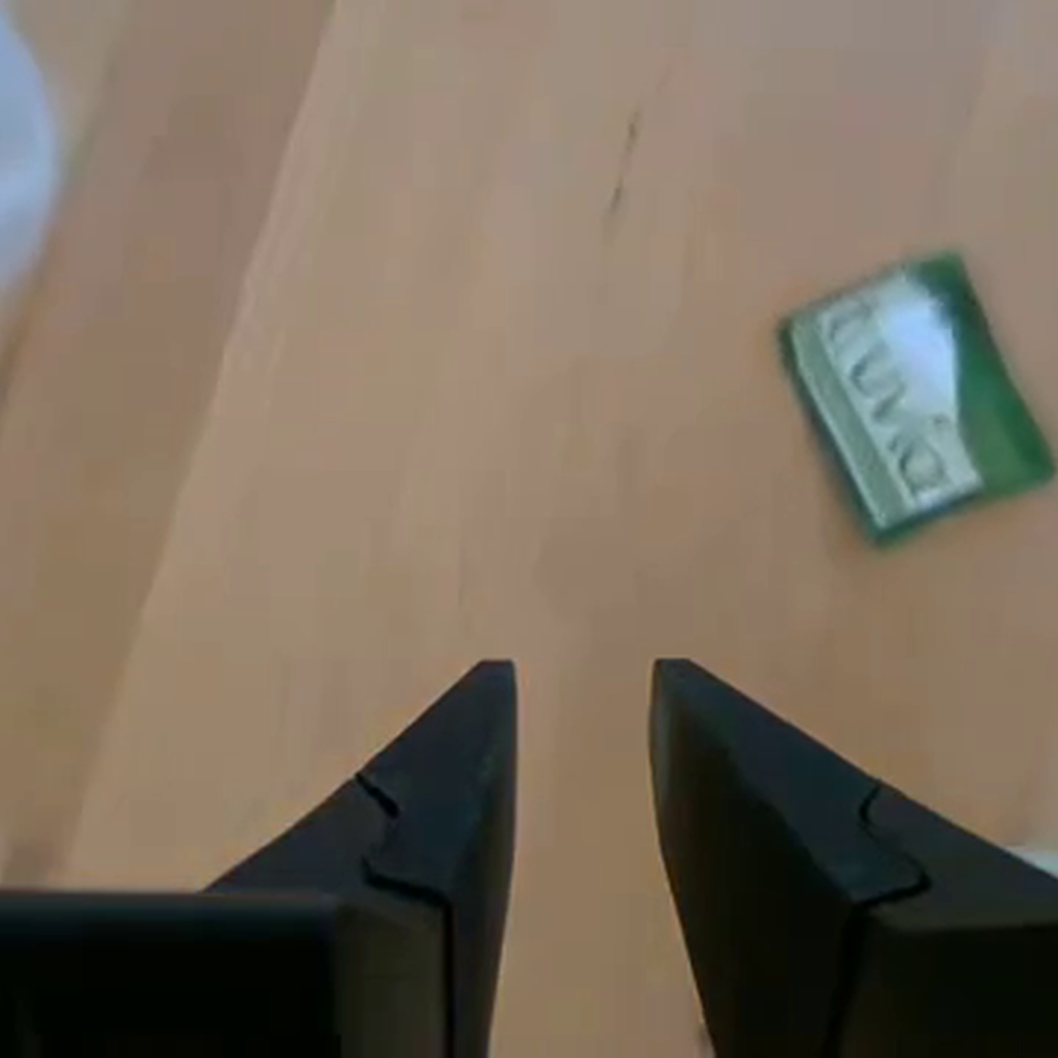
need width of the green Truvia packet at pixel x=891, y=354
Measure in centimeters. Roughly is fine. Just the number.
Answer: 4
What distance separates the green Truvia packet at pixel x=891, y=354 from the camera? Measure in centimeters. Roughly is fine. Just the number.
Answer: 19
